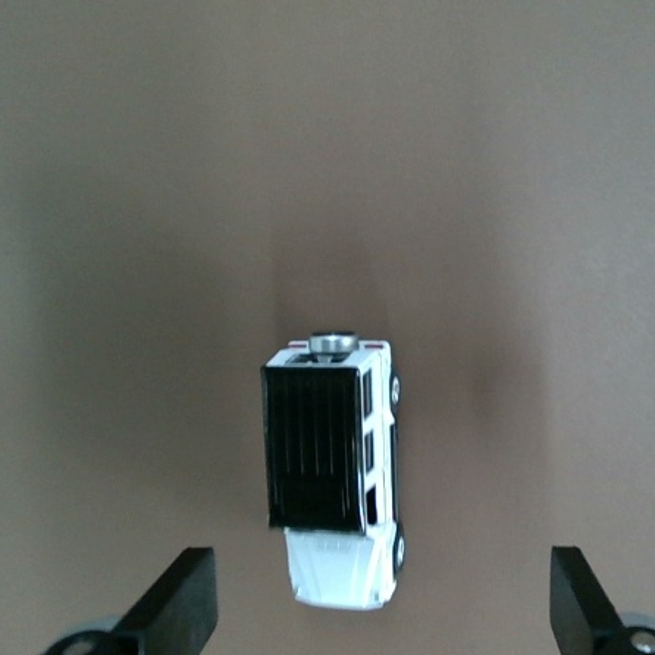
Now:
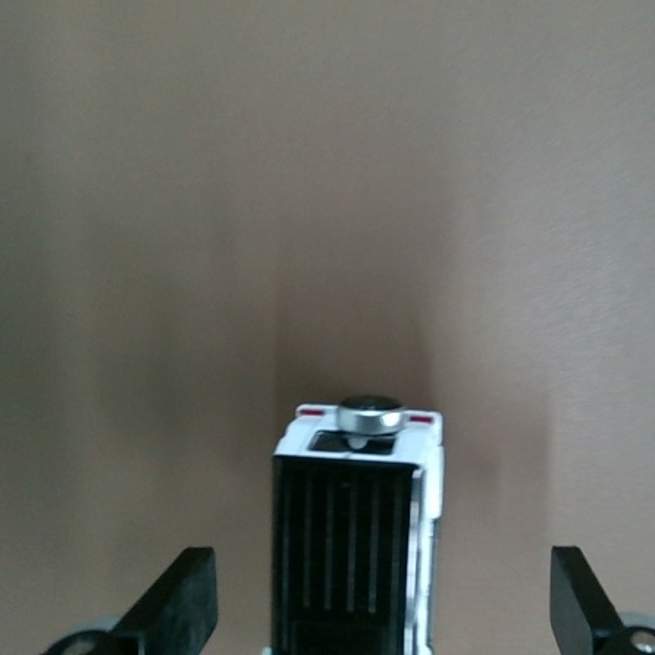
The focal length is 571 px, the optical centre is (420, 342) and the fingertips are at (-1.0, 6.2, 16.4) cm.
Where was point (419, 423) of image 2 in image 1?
[372, 348]
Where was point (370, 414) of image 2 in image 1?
[332, 339]
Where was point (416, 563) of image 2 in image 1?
[367, 443]
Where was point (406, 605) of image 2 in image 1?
[357, 472]
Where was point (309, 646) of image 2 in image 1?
[292, 501]
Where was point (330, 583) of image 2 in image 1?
[303, 454]
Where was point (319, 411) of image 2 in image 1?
[304, 345]
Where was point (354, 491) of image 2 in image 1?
[315, 387]
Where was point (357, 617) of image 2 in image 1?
[322, 478]
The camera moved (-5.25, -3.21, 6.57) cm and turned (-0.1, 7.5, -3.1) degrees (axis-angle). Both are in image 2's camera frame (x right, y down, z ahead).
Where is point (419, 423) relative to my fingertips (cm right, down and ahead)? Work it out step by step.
In image 1: (372, 348)
Lens distortion: small
Corrected for the turn = (372, 348) rotated by (0.1, -7.5, 3.1) degrees = (295, 342)
Parallax in x = 295 - 419 = -124 px
Pixels from centre = 295 - 420 = -125 px
Depth = (focal length * move right - pixels from centre * move ahead) / parallax = (571 * (-5.25) - (-125) * 6.57) / (-124) = (-2997.75 - (-821.25)) / (-124) = -2176.5 / (-124) = 17.6 cm
Right of the camera = (x - centre x) * depth / focal length = (419 - 420) * 17.6 / 571 = 0.0 cm
Down from the camera = (y - centre y) * depth / focal length = (423 - 342) * 17.6 / 571 = 2.5 cm
Offset = (right, down, depth) - fingertips = (0.0, 2.5, 17.6) - (-1.0, 6.2, 16.4) = (1.0, -3.7, 1.2) cm
Between the fingers? no
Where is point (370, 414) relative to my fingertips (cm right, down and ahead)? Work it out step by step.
In image 1: (332, 339)
Lens distortion: small
Corrected for the turn = (332, 339) rotated by (0.1, -7.5, 3.1) degrees = (254, 331)
Parallax in x = 254 - 370 = -116 px
Pixels from centre = 254 - 420 = -166 px
Depth = (focal length * move right - pixels from centre * move ahead) / parallax = (571 * (-5.25) - (-166) * 6.57) / (-116) = (-2997.75 - (-1090.62)) / (-116) = -1907.13 / (-116) = 16.4 cm
Right of the camera = (x - centre x) * depth / focal length = (370 - 420) * 16.4 / 571 = -1.4 cm
Down from the camera = (y - centre y) * depth / focal length = (414 - 342) * 16.4 / 571 = 2.1 cm
Offset = (right, down, depth) - fingertips = (-1.4, 2.1, 16.4) - (-1.0, 6.2, 16.4) = (-0.4, -4.1, 0.0) cm
Between the fingers? no
